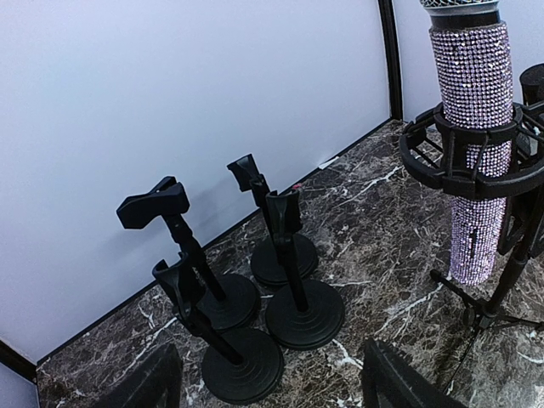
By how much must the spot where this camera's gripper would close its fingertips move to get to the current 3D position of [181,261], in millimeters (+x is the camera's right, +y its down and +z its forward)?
(-82, -1, 174)

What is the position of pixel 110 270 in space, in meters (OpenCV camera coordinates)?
(-0.285, 0.120, 0.477)

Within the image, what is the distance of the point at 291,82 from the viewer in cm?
57.3

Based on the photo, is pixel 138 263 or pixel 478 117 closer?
pixel 478 117

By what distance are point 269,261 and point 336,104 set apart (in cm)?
42.8

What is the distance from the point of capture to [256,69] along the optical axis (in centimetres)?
51.4

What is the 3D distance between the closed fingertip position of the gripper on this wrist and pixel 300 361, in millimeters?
290

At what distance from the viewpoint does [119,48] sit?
1.177 ft

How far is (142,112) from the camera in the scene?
422 mm

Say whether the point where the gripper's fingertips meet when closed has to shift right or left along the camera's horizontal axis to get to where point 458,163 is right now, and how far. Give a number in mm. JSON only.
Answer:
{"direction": "right", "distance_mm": 101}

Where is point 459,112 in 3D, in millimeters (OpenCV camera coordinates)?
(98, -47, 120)

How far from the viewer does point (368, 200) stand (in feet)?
1.80

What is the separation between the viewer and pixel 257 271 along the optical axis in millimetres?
460

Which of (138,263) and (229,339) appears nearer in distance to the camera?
(229,339)

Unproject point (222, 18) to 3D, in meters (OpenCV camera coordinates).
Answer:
(-0.074, -0.326, 0.434)

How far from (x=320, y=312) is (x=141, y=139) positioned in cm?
37.7

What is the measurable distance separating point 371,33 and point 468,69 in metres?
0.71

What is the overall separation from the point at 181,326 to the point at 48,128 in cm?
36.8

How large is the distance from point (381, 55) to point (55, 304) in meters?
0.99

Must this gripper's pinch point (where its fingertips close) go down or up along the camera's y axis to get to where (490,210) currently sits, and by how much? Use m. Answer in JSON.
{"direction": "up", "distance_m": 0.051}

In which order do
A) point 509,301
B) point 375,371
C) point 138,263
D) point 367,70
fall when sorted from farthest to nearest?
point 367,70
point 138,263
point 509,301
point 375,371

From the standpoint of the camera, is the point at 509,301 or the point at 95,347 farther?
the point at 95,347

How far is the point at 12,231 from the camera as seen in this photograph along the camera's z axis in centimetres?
34.4

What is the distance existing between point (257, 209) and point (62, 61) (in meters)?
0.47

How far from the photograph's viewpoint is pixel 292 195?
0.31 metres

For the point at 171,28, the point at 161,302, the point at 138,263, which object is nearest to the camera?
the point at 171,28

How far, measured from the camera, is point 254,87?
0.53m
